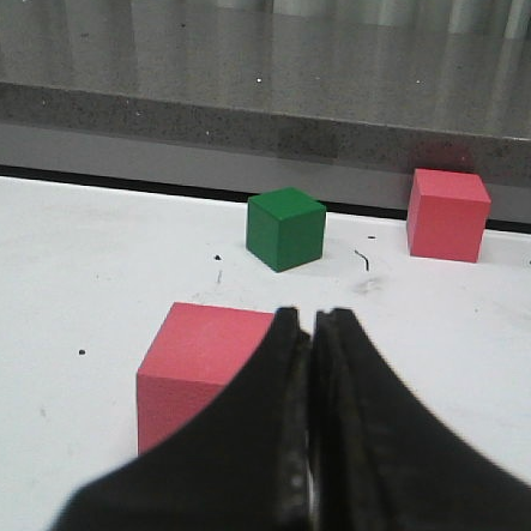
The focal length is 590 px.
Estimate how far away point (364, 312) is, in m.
0.44
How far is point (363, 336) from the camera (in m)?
0.10
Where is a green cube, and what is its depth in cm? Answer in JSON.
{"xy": [287, 219], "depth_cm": 46.4}
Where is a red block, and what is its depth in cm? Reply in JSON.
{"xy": [201, 345], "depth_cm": 29.9}
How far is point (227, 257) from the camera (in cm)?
49.7
